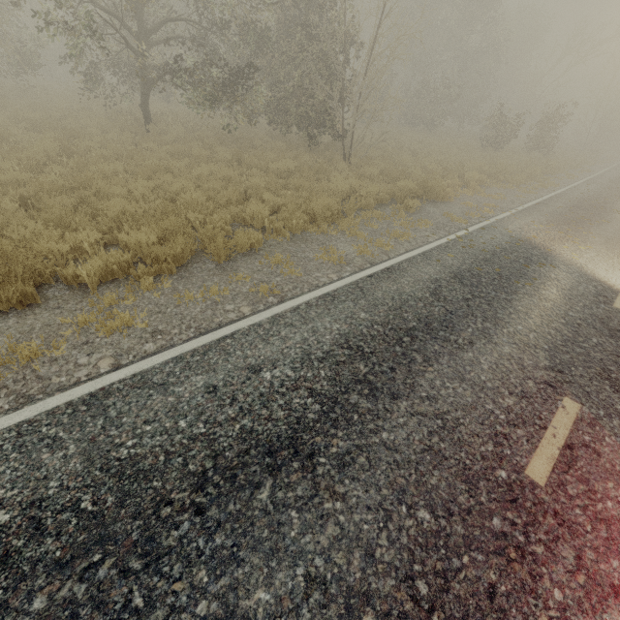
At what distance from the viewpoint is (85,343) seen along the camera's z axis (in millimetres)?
4070

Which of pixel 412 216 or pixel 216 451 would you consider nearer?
pixel 216 451

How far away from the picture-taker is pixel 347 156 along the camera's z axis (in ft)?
48.5

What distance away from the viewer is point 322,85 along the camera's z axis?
551 inches

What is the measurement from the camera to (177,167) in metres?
10.1

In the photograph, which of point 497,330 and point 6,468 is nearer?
point 6,468

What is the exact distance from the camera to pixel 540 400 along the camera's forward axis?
3.80 meters

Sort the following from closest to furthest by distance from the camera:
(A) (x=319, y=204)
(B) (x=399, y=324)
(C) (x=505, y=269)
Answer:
(B) (x=399, y=324)
(C) (x=505, y=269)
(A) (x=319, y=204)

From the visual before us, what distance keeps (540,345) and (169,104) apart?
2876 cm

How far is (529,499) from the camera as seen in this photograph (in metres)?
2.83

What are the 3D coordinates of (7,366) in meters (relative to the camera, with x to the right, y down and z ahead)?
(-3.56, 0.67, 3.65)

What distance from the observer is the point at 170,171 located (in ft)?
33.3

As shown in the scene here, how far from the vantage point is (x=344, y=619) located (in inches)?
81.2

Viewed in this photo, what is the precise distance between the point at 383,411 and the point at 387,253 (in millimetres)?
4648

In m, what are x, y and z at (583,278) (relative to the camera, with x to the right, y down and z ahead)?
(5.99, -0.69, 6.78)

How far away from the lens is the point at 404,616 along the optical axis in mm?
2105

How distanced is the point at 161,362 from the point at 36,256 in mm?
3441

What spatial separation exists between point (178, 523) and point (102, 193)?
8066 millimetres

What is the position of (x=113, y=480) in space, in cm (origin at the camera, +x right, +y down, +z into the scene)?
(-165, 144, 261)

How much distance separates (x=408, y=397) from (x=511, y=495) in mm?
1248

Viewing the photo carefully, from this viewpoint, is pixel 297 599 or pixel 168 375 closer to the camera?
pixel 297 599

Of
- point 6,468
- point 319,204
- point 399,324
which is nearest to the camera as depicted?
point 6,468

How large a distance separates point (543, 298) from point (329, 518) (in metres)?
5.74
